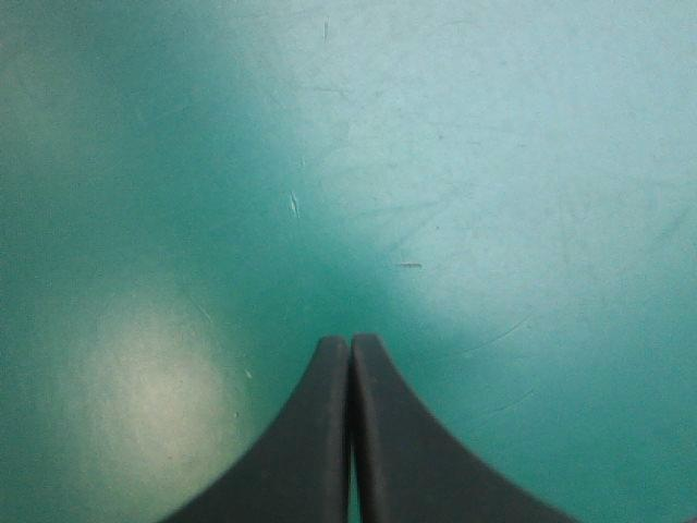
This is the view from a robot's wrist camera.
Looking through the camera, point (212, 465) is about 203 millimetres away.
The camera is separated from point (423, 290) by 205 millimetres.
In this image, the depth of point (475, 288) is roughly 204 millimetres.
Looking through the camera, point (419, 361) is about 203 millimetres away.
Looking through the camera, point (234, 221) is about 208 millimetres away.
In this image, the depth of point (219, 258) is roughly 207 millimetres.
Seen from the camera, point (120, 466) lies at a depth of 204 millimetres.
